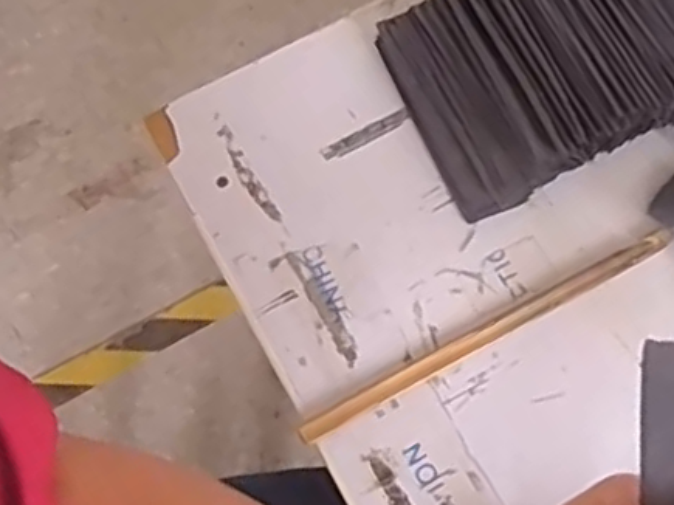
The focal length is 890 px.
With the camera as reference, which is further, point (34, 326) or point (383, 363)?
point (34, 326)

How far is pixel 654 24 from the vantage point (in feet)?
1.913

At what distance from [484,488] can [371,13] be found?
0.337 metres

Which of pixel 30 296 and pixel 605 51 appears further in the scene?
pixel 30 296

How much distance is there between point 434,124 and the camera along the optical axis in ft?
1.991

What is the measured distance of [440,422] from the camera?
21.65 inches

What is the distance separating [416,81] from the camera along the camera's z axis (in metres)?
0.616

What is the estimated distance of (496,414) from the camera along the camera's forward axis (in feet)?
1.810

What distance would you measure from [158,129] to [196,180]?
0.157ft

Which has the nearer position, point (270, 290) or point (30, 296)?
point (270, 290)

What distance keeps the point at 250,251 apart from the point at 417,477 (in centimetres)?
18.0

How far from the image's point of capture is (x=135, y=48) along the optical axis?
1.573m

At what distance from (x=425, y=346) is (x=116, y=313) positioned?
2.991 feet

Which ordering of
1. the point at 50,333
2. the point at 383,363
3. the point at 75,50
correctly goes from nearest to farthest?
the point at 383,363 → the point at 50,333 → the point at 75,50

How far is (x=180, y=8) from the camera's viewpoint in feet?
5.201

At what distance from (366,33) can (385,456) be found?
0.294 metres

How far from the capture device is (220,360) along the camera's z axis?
4.339ft

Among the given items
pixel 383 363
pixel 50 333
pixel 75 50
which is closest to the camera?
pixel 383 363

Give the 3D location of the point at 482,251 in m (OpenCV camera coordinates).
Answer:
(0.096, -0.001, 0.587)

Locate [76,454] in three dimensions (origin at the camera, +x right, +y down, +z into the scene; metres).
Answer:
(-0.117, 0.091, 0.399)

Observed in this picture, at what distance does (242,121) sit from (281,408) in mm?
780

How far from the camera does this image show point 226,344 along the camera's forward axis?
133.7 centimetres

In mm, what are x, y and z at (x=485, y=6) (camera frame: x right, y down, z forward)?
(101, -166, 605)
